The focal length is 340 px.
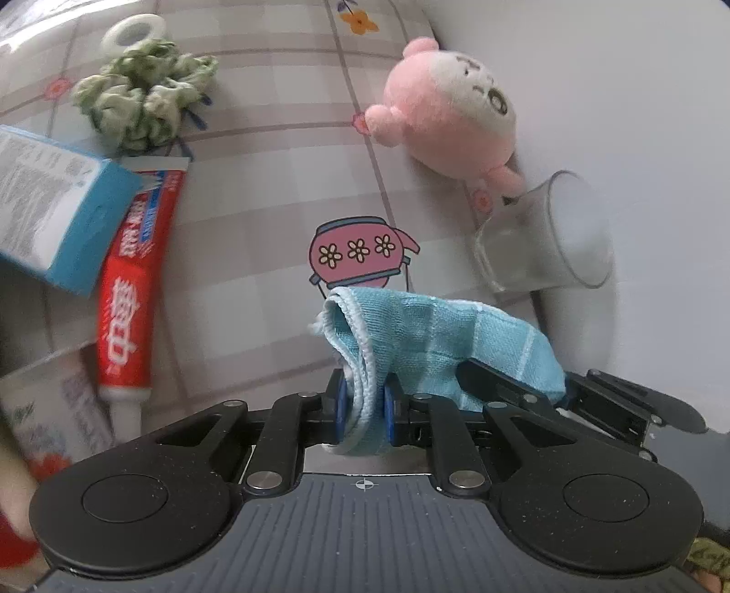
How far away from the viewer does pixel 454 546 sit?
42 millimetres

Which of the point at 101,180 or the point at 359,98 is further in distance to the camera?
the point at 359,98

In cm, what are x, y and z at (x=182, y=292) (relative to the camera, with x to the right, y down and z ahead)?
(-9.4, -0.5, 15.8)

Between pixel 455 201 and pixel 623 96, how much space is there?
0.500ft

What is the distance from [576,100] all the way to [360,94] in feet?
0.522

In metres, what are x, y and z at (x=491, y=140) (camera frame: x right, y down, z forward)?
(0.073, -0.094, 0.175)

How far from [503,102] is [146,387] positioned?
0.245 meters

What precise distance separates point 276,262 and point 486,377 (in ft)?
0.391

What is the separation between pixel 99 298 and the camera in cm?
13.4

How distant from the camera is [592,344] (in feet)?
0.735

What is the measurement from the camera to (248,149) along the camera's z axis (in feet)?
0.578

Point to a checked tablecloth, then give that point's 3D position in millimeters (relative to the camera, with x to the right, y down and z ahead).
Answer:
(274, 182), at (-52, -67, 181)

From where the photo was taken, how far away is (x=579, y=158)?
0.651 feet

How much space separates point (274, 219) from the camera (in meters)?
0.179

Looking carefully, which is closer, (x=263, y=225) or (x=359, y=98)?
(x=263, y=225)

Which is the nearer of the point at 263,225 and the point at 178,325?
the point at 178,325

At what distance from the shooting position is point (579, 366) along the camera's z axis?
236 mm

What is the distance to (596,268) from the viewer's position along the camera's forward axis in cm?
18.5
